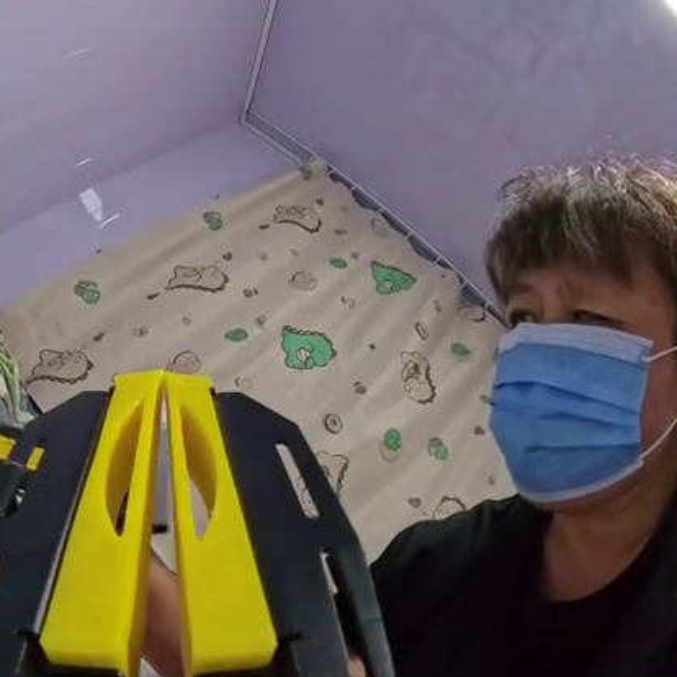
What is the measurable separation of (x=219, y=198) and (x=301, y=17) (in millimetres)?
1211

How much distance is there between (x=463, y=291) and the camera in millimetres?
2603

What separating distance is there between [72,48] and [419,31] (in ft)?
5.45

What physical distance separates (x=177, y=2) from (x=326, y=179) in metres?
1.29

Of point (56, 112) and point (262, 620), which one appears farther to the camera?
point (56, 112)

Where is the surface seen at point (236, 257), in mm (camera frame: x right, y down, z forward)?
(-486, -401, 2235)

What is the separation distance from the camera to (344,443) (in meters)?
1.94

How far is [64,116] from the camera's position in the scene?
5.870ft

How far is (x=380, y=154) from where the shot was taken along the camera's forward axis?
256.9cm

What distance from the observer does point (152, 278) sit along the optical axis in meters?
2.03

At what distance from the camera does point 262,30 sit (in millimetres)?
2458

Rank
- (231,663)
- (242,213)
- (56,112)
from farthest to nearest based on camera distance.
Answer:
(242,213) → (56,112) → (231,663)

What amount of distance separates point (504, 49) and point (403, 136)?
28.38 inches

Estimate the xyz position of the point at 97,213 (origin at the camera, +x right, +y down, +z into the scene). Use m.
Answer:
(-1.229, -0.695, 2.178)

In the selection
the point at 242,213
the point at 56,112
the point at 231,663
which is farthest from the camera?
the point at 242,213

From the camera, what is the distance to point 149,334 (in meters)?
1.87

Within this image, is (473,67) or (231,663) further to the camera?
(473,67)

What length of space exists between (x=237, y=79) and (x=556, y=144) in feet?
5.99

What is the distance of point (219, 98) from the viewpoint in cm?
258.4

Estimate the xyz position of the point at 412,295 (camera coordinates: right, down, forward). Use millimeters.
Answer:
(393, -223, 2475)

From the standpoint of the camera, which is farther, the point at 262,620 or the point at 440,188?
the point at 440,188

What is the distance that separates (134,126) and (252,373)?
1490 millimetres

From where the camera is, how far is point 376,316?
2.33 m
